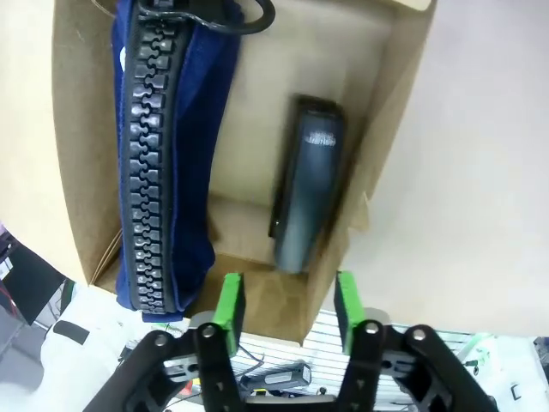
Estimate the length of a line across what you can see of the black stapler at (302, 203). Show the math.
Actual span ≈ 12.7 cm
Opposite edges: (289, 271), (324, 99)
Span in pixels = √((324 - 289)² + (271 - 99)²) = 176 px
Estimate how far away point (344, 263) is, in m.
0.276
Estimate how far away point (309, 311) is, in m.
0.223
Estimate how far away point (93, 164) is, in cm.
18.9
